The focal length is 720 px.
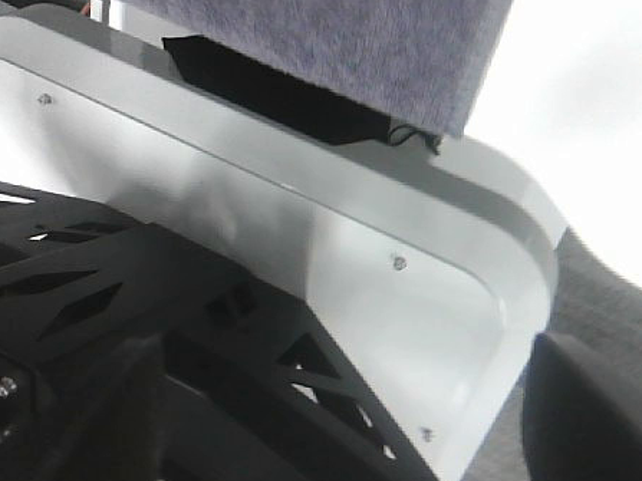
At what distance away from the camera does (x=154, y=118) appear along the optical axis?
51.5cm

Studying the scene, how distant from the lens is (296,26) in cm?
22.1

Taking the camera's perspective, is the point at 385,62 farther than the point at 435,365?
No

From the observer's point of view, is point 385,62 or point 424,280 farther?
point 424,280

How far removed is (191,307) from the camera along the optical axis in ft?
1.445

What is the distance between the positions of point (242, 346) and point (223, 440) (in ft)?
0.192

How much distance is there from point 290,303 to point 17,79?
0.876ft

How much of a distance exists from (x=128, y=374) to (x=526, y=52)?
14.8 cm

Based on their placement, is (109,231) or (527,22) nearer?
(527,22)

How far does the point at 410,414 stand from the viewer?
20.95 inches

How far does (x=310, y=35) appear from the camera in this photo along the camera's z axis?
221 millimetres

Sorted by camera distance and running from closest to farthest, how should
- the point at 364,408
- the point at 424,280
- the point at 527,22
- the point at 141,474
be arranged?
the point at 141,474 → the point at 527,22 → the point at 364,408 → the point at 424,280

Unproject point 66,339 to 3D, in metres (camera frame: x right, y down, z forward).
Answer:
(-0.120, 0.046, 0.348)

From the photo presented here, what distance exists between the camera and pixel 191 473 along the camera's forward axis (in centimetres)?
41.5

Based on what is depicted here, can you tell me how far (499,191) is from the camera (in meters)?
0.491

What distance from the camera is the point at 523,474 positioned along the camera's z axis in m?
1.417

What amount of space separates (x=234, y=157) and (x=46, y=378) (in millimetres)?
221

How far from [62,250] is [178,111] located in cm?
13.4

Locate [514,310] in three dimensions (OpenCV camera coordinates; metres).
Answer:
(0.124, 0.045, 0.461)

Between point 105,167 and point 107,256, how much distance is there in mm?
121

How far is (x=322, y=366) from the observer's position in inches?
17.39

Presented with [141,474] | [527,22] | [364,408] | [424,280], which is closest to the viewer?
[141,474]

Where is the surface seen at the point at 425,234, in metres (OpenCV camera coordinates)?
(0.067, -0.004, 0.460)
